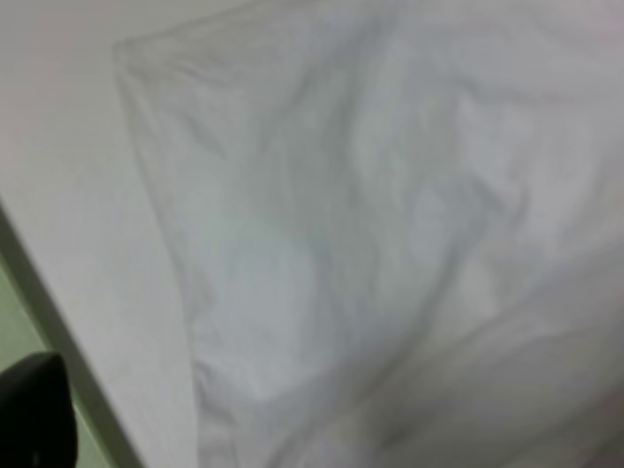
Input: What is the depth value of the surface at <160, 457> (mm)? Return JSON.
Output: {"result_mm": 286}
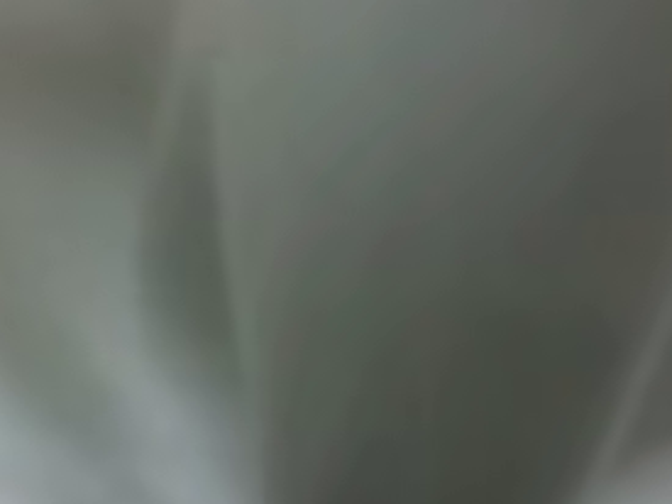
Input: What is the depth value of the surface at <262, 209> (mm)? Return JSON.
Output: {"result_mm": 136}
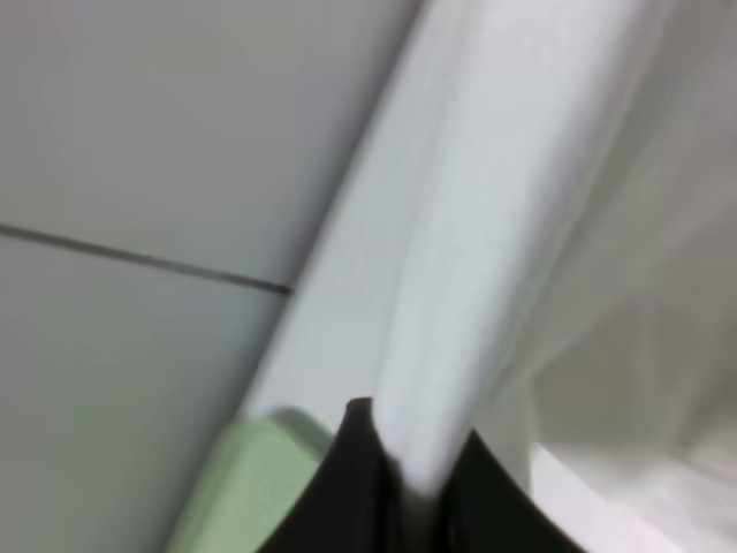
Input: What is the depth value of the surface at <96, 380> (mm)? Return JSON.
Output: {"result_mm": 323}
